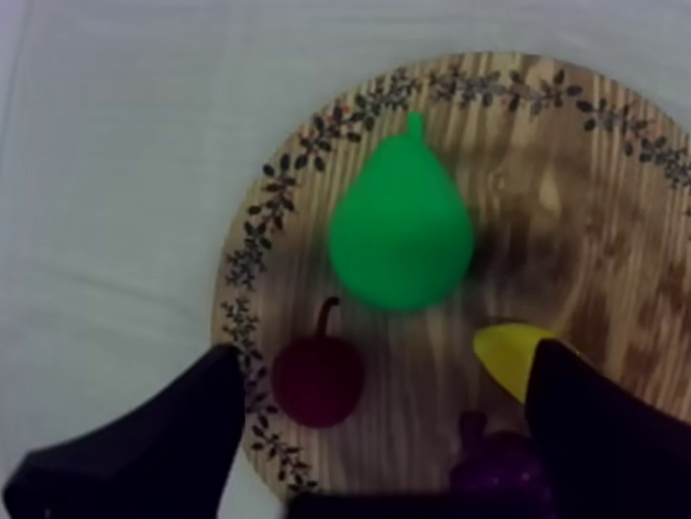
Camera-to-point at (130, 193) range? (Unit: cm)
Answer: 35cm
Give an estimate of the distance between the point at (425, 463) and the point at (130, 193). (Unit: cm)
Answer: 26cm
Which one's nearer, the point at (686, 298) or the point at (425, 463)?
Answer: the point at (686, 298)
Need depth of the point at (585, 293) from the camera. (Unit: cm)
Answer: 28cm
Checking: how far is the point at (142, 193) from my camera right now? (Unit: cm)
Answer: 34cm
